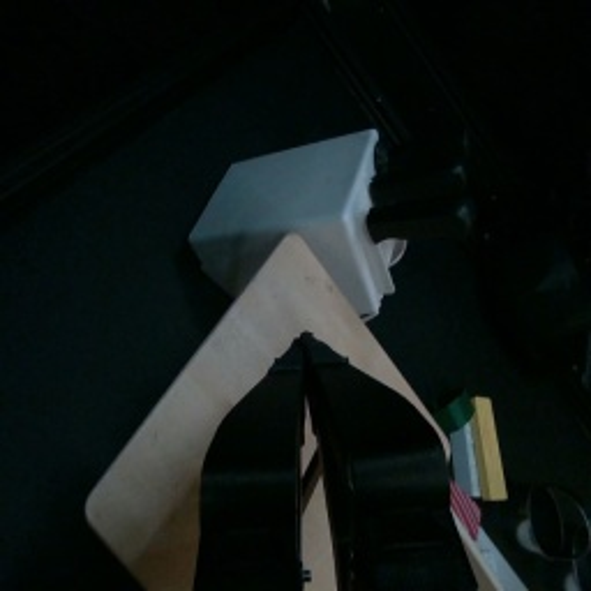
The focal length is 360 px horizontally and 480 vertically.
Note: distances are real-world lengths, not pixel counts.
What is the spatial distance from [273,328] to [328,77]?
429mm

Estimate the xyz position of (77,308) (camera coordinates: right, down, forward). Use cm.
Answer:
(-18.9, 0.6, 31.0)

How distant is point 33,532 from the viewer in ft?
0.85

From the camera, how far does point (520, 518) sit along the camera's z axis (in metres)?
0.48

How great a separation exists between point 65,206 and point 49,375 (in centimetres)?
11.6

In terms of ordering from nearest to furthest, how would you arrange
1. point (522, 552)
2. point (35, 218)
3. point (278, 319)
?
point (278, 319) → point (35, 218) → point (522, 552)

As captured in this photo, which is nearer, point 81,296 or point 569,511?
point 81,296

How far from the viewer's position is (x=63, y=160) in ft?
1.06

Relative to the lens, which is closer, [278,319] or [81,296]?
[278,319]

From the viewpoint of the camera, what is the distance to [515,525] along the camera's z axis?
47.2cm

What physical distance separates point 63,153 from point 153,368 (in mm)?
168

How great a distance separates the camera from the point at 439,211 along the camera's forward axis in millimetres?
220

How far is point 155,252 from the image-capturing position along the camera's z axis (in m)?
0.36

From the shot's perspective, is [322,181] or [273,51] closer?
[322,181]

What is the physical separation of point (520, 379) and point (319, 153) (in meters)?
0.52

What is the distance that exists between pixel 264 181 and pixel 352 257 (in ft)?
0.41

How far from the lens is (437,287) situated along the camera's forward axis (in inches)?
22.58

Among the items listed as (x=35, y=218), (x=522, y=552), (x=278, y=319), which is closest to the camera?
(x=278, y=319)

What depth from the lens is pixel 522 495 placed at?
0.49 meters

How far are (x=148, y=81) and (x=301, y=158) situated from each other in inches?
7.49

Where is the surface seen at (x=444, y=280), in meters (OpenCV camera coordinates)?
(0.239, -0.022, 0.585)

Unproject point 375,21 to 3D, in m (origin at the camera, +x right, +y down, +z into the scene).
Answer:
(0.149, -0.394, 0.682)

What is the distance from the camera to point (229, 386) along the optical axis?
7.98 inches
